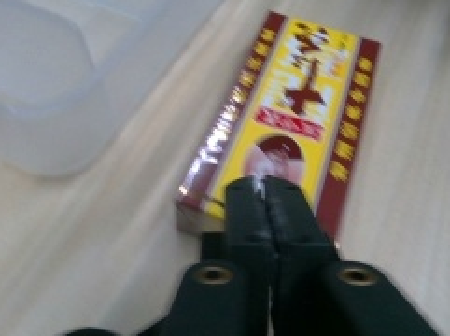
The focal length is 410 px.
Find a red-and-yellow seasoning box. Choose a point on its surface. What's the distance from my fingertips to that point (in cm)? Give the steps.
Where the fingertips would meet: at (258, 212), depth ≈ 11.4 cm
Red-and-yellow seasoning box: at (286, 131), depth ≈ 16.3 cm
Ahead = object depth − fingertip depth = 16.3 − 11.4 = 4.9 cm
Right of the fingertips ≈ 1.5 cm
Down from the fingertips ≈ -2.9 cm
Total distance = √(ahead² + right² + down²) = √(4.9² + 1.5² + (-2.9)²) = 5.9 cm
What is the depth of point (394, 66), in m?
0.226
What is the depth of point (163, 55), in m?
0.193
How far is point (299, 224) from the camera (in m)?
0.086
